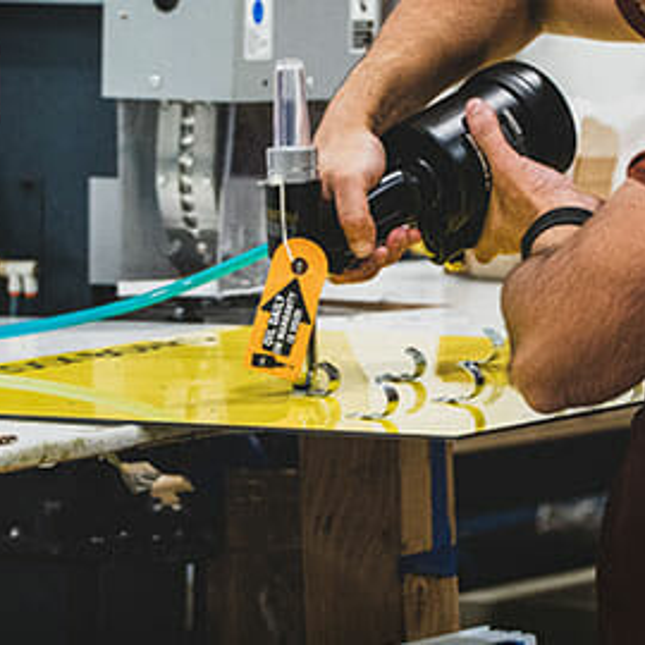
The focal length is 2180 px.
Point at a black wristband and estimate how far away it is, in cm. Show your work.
Location: (550, 223)
Edge pixels: (521, 242), (584, 209)
Apparent size = √((584 − 521)² + (242 − 209)²) = 71 px
Physical size ≈ 5.6 cm
Depth = focal length × physical size / apparent size = 2180 × 5.6 / 71 = 171.9 cm
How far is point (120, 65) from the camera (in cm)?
258.6
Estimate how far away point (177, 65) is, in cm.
256.8
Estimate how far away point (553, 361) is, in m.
1.66
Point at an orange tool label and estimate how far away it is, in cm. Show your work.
Location: (287, 309)
Edge pixels: (271, 373), (306, 240)
Apparent size = √((306 − 271)² + (373 − 240)²) = 138 px
Physical size ≈ 12.8 cm
Depth = focal length × physical size / apparent size = 2180 × 12.8 / 138 = 202.2 cm
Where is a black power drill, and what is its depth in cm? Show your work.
Location: (416, 163)
Edge pixels: (268, 199), (572, 123)
Apparent size = √((572 − 268)² + (199 − 123)²) = 313 px
Physical size ≈ 28.8 cm
Depth = focal length × physical size / apparent size = 2180 × 28.8 / 313 = 200.6 cm
